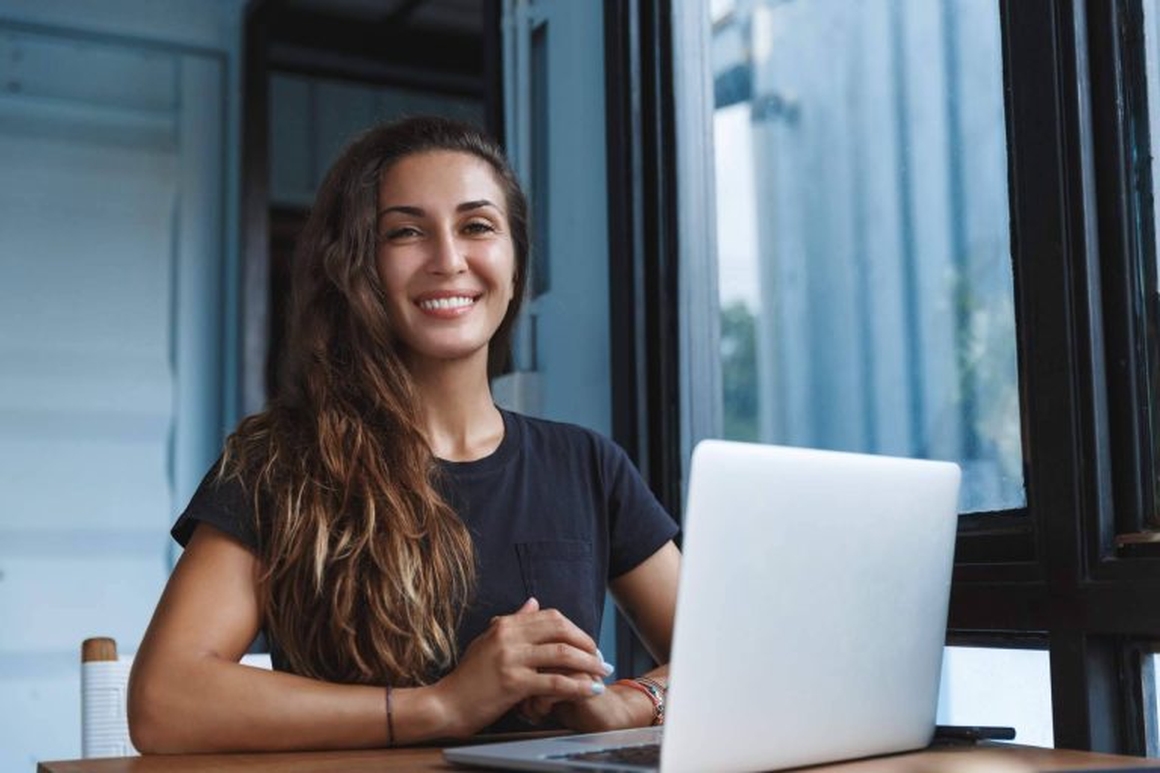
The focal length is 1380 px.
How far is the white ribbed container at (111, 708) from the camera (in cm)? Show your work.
Edge pixels: (103, 660), (109, 758)
Physical size ≈ 13.0 cm
Size in the image = √((109 − 103)² + (758 − 660)²) = 98 px
Distance = focal length × physical size / size in the image = 1380 × 13.0 / 98 = 183.1 cm
